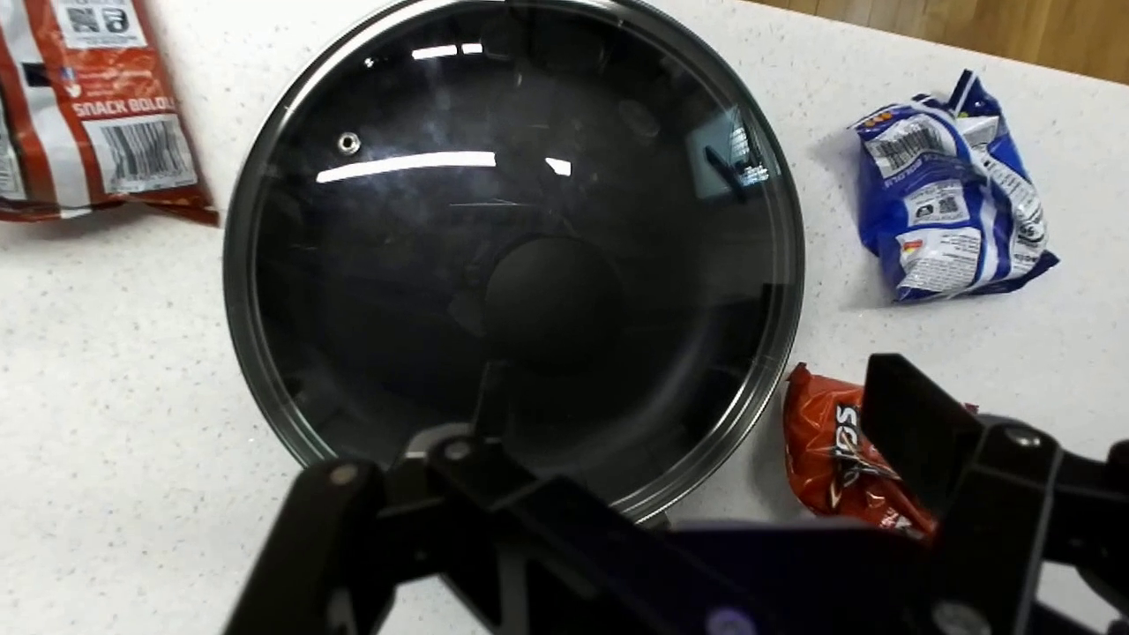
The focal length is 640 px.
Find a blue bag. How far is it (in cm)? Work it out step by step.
Pixel: (958, 197)
Edge pixels: (901, 102), (983, 293)
Apparent size = sqrt((983 - 901)^2 + (293 - 102)^2) = 208 px
Real size: about 12.2 cm
Depth = focal length * real size / apparent size = 640 * 12.2 / 208 = 37.5 cm
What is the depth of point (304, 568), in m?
0.084
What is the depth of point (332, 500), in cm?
9.8
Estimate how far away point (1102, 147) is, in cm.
43.1
